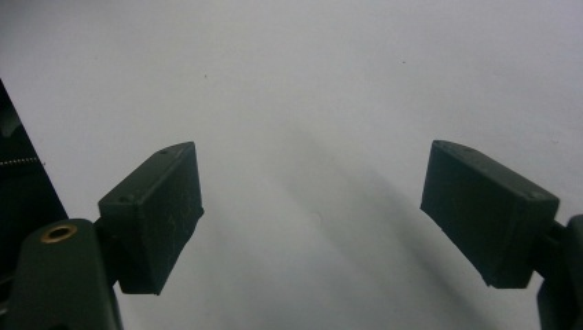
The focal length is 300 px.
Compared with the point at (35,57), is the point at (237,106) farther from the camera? No.
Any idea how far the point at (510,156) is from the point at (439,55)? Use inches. 2.3
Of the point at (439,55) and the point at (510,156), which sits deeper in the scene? point at (439,55)
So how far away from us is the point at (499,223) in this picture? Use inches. 2.7
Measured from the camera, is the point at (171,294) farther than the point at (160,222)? Yes.
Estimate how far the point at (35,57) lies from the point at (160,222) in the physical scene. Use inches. 9.7
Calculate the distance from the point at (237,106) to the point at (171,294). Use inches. 4.0
